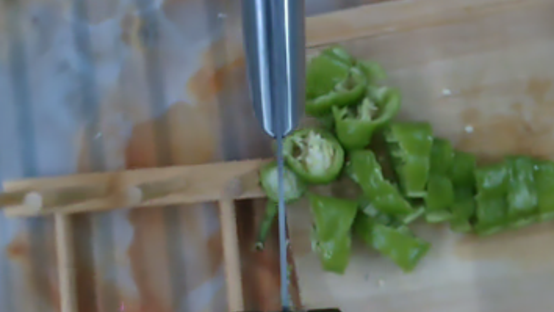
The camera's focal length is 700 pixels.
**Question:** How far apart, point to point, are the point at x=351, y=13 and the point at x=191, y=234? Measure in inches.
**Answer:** Around 6 in, point to point.

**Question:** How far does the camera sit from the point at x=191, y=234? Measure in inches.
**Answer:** The depth is 16 in.

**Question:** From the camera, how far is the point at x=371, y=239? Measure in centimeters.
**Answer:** It's 38 cm away.

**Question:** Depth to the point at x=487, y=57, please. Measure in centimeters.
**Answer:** Roughly 39 cm from the viewpoint.

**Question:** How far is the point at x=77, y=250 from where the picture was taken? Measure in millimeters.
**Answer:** Around 423 mm.

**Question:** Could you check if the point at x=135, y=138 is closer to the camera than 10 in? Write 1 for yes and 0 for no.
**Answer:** 0

